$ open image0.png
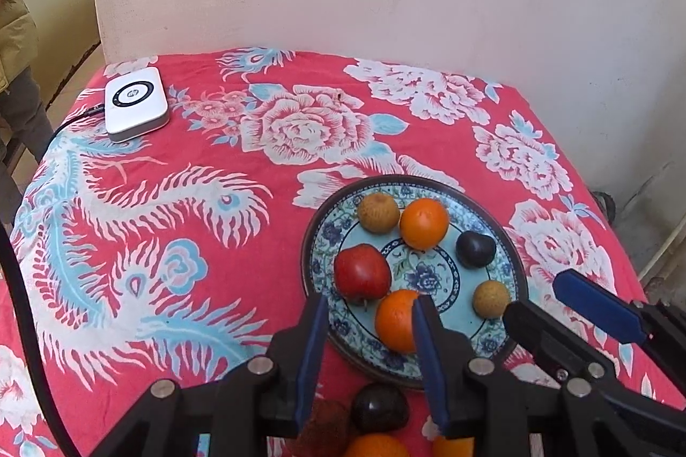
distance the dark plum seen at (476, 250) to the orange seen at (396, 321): 79mm
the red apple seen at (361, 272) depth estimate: 166mm
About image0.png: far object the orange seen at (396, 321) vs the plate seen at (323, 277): the plate
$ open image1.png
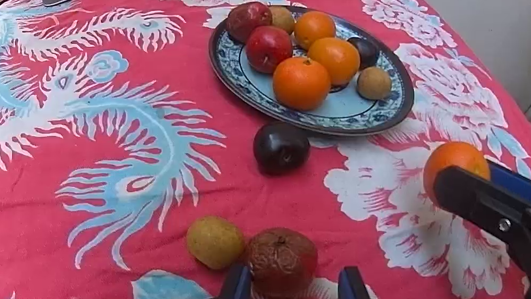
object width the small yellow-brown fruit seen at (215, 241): 24mm
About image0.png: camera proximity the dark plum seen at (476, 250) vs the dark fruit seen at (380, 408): the dark fruit
